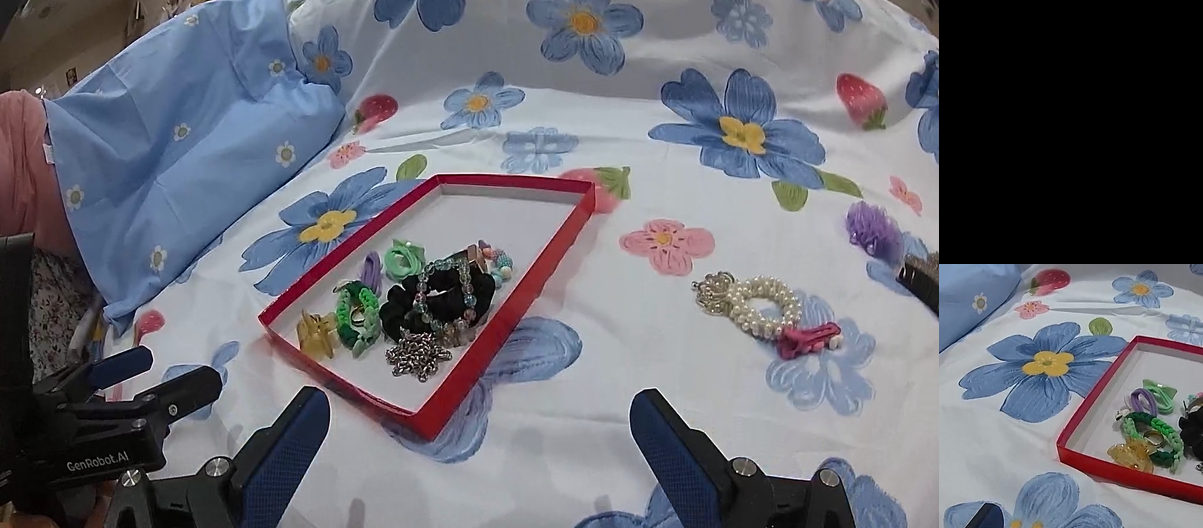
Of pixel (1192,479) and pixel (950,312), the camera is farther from pixel (950,312).
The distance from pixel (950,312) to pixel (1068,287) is 30 cm.
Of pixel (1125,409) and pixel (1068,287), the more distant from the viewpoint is pixel (1068,287).
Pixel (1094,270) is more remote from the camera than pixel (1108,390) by 26 cm.
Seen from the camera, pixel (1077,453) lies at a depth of 21 cm.
